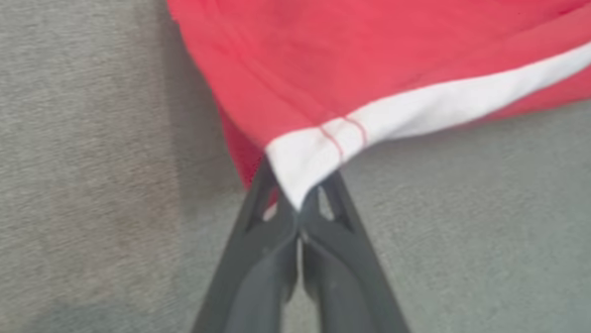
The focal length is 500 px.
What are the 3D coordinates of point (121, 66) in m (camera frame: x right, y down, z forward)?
(-0.066, -0.037, 0.187)

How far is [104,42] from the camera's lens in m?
0.186

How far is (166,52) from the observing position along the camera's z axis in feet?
0.641

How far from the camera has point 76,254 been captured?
170 millimetres

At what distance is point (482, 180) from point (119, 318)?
17.7 cm

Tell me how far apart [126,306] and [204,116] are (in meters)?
0.071

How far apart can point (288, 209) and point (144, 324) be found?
0.111 metres

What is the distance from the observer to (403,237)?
0.747 ft

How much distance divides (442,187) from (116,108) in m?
0.151

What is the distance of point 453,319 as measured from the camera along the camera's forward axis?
9.21 inches

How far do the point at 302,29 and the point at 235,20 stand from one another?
0.027 meters

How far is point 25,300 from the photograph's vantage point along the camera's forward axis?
163 millimetres

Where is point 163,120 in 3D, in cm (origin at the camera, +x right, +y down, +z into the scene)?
(-5.0, -1.7, 18.9)

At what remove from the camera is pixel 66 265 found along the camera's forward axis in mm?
169

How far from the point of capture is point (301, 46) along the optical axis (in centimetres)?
18.7

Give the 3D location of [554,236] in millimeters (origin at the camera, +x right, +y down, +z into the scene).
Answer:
(139, 38, 274)

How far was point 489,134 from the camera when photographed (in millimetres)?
262
